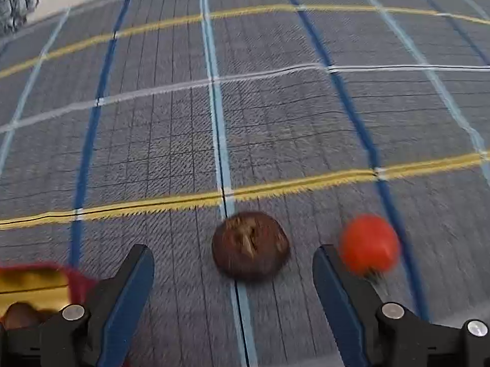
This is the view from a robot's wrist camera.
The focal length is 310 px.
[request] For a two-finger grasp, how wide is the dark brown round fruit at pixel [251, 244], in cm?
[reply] 4.2 centimetres.
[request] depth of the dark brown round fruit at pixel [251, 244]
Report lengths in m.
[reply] 0.153 metres.
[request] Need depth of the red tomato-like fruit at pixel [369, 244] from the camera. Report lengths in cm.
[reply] 14.6 centimetres.
